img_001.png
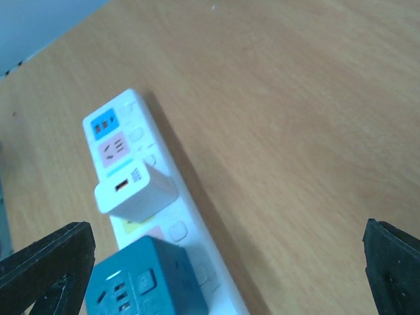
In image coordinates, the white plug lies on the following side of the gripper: left.
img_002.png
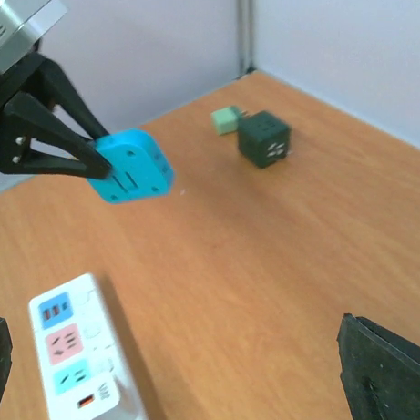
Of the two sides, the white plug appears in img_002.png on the left.
